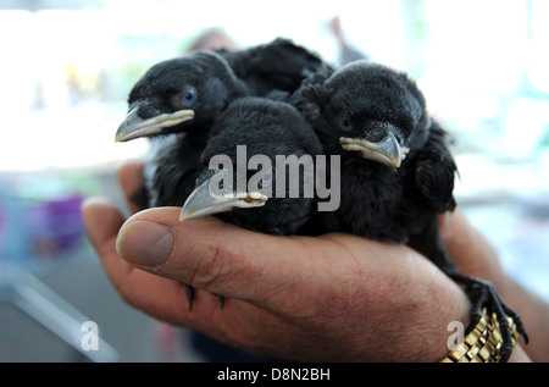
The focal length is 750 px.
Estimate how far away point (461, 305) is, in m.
0.339
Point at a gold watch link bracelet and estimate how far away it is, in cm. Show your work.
Pixel: (482, 342)
Endpoints: (441, 361), (514, 321)
Apparent span = sqrt((514 - 441)^2 + (361 - 321)^2) = 83 px
Actual span ≈ 3.6 cm
Depth = focal length * actual span / apparent span = 750 * 3.6 / 83 = 32.5 cm
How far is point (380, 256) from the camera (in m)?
0.305
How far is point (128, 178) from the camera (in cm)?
40.0
